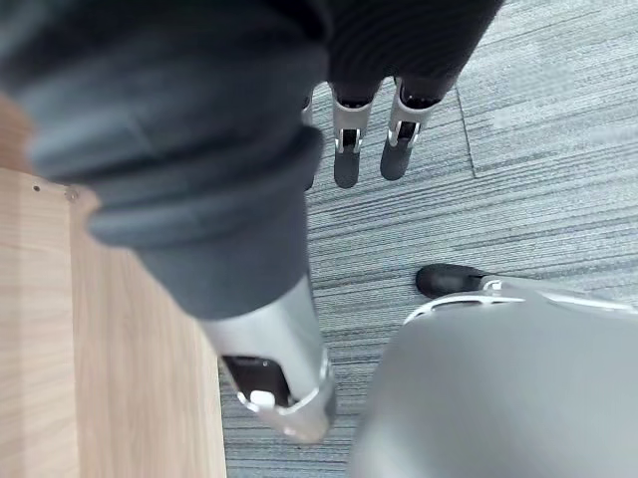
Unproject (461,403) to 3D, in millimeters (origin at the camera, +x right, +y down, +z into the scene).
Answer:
(72, 74, 145)

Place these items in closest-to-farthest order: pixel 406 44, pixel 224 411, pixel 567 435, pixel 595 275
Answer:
pixel 406 44, pixel 567 435, pixel 595 275, pixel 224 411

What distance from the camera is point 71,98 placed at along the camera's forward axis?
4.0cm

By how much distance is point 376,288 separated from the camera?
596 millimetres

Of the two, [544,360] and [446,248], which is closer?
[544,360]

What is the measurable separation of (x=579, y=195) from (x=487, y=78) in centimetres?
26.5

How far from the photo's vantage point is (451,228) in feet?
1.843

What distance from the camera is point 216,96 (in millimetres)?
43

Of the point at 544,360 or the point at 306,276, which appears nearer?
the point at 306,276

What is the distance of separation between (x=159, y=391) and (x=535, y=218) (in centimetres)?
80.7

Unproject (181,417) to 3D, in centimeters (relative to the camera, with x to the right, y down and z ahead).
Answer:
(-26.8, 35.0, 63.1)

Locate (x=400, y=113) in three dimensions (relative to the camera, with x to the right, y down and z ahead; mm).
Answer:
(41, -64, 140)

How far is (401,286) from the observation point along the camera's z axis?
1.909 feet

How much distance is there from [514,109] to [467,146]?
100 mm

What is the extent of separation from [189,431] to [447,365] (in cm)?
63.6

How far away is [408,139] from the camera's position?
0.164 metres

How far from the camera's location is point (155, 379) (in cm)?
65.7

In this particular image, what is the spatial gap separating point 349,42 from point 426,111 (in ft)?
0.303

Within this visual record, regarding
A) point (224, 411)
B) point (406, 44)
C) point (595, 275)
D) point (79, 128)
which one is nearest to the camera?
point (79, 128)

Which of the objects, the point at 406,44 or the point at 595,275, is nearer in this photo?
the point at 406,44

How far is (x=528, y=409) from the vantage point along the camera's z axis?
0.108 m

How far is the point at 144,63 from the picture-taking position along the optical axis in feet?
0.126

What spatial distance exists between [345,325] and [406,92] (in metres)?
0.534
